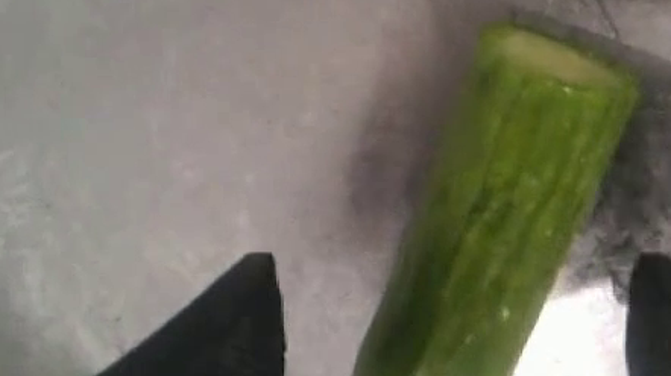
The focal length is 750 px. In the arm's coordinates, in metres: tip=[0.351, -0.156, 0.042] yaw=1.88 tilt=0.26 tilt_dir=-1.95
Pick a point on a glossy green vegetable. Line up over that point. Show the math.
Glossy green vegetable: at (488, 264)
Where the gripper would land: (456, 307)
Offset right in the image: about 0.006 m
Offset up in the image: about 0.012 m
Image right, in the arm's axes = (cos(yaw), sin(yaw)) = (cos(1.88), sin(1.88)) = (-0.304, 0.953)
Image up, in the arm's axes = (-sin(yaw), cos(yaw)) = (-0.953, -0.304)
Move = offset right * image right + offset up * image up = 0.006 * (-0.304, 0.953) + 0.012 * (-0.953, -0.304) = (-0.013, 0.002) m
Target = tip + move = (0.351, -0.156) + (-0.013, 0.002) = (0.338, -0.154) m
Distance to move = sqrt((-0.013)^2 + 0.002^2) = 0.013 m
Lined up before moving (within 0.02 m)? 0.013 < 0.02, so yes
